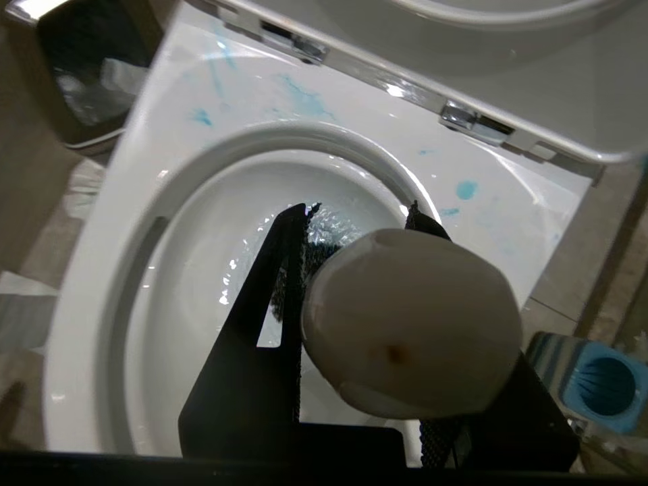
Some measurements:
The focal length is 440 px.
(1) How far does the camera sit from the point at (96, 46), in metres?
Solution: 0.611 m
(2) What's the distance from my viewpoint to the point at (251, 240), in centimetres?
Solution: 52.3 cm
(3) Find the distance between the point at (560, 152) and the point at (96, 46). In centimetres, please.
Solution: 61.0 cm
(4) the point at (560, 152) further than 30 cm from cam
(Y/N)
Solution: Y
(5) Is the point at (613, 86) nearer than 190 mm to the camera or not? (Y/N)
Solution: N
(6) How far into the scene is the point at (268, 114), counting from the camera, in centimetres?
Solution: 39.0 cm
